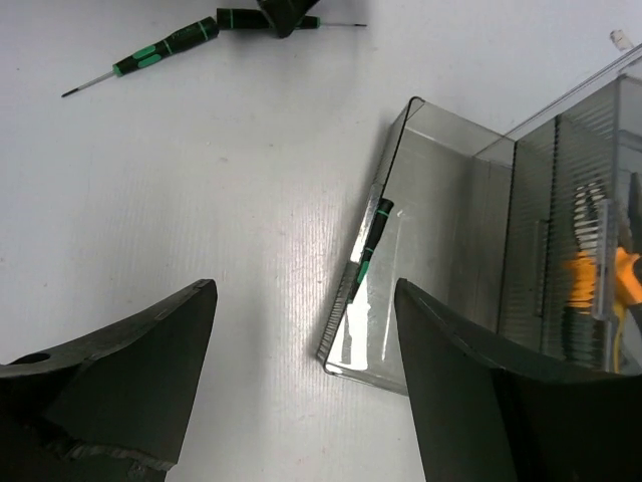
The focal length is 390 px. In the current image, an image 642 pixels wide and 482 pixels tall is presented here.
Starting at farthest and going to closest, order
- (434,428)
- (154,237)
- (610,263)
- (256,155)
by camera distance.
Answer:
(256,155), (154,237), (610,263), (434,428)

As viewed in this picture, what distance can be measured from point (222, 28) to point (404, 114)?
18.9cm

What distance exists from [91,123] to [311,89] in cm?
19.7

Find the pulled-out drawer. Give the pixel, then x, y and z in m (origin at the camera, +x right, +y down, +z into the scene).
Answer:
[441,151], at (0.120, -0.095, 0.389)

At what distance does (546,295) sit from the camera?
266 millimetres

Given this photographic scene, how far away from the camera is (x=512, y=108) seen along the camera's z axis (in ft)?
1.354

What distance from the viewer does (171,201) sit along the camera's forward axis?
33.7 cm

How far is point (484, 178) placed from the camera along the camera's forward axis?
1.286ft

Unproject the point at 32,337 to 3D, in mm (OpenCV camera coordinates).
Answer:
(-226, 71, 304)

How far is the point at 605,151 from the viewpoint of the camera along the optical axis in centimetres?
24.8

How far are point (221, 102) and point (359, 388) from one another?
0.933 ft

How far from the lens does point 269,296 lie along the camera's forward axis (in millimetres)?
341

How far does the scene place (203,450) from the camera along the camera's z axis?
31.4cm

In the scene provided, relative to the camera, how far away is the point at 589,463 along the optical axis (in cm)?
4.9

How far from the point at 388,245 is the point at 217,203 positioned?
160mm

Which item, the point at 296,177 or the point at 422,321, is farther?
the point at 296,177

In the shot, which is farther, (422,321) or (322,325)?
(322,325)

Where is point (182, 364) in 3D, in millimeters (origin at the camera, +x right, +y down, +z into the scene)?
(-41, 34, 115)
